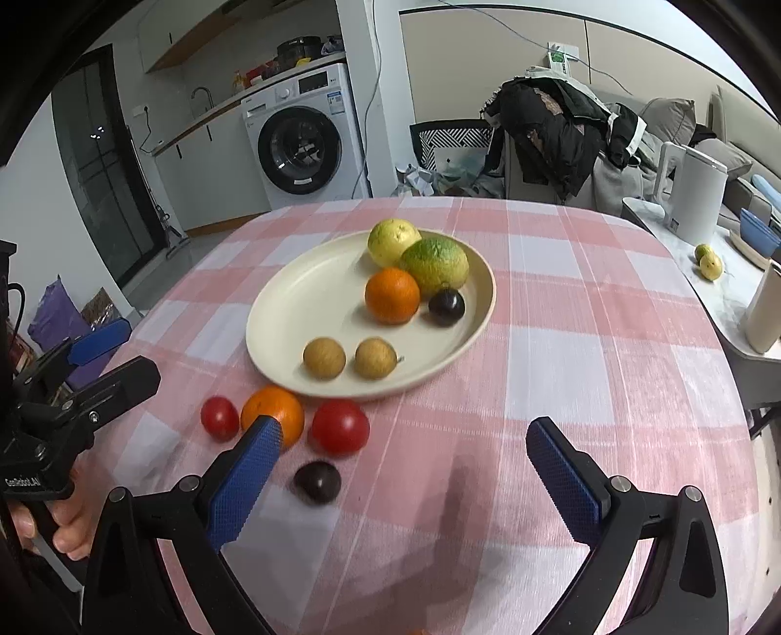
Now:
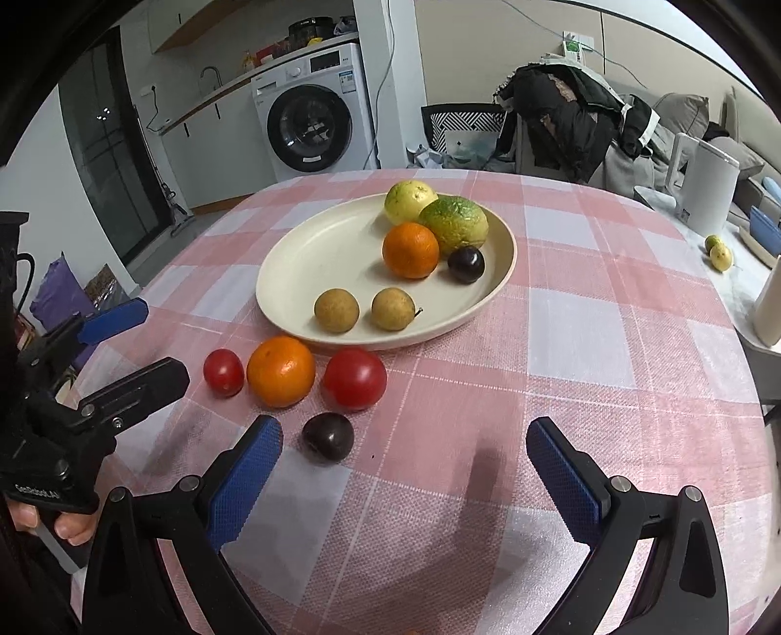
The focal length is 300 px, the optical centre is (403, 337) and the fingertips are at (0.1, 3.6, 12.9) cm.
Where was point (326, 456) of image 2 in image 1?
[316, 500]
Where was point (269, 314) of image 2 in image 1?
[260, 362]
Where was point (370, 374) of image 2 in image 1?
[355, 423]
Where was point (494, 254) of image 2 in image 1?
[475, 292]
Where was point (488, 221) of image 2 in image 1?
[468, 260]
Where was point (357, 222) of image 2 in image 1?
[342, 260]
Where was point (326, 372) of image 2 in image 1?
[313, 423]
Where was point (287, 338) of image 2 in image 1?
[278, 388]
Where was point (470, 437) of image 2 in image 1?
[450, 478]
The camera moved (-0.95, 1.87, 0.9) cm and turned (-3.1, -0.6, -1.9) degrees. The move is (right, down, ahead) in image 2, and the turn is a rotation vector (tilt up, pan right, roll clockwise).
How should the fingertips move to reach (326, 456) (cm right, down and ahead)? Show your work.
Same point in image 1: (316, 500)
Lens distortion: too large to triangulate
Estimated depth ≈ 12.6 cm
Right of the camera ≈ -3.5 cm
Down from the camera ≈ 5.4 cm
From the fingertips = (right, down, depth) - fingertips = (-3.5, 5.4, 12.6) - (0.1, 3.6, 12.9) = (-3.6, 1.8, -0.3) cm
Between the fingers? maybe
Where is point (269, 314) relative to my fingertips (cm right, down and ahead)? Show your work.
Same point in image 1: (260, 362)
Lens distortion: too large to triangulate
Estimated depth ≈ 17.7 cm
Right of the camera ≈ -8.5 cm
Down from the camera ≈ -1.5 cm
From the fingertips = (right, down, depth) - fingertips = (-8.5, -1.5, 17.7) - (0.1, 3.6, 12.9) = (-8.6, -5.1, 4.8) cm
Between the fingers? no
